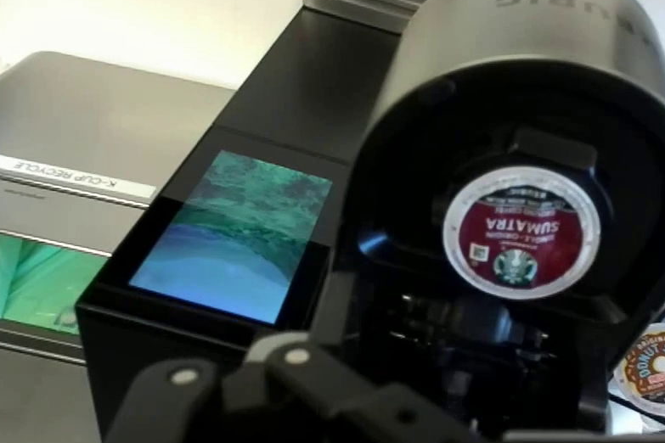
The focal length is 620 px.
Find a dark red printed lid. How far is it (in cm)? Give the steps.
Pixel: (523, 224)
Opposite edges: (443, 232), (600, 232)
Span in pixels = 600 − 443 = 157 px
True span ≈ 4.8 cm
Depth = focal length × true span / span in pixels = 620 × 4.8 / 157 = 19.0 cm
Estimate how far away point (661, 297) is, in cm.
21.8
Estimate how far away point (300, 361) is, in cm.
11.3
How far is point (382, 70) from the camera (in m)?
0.394
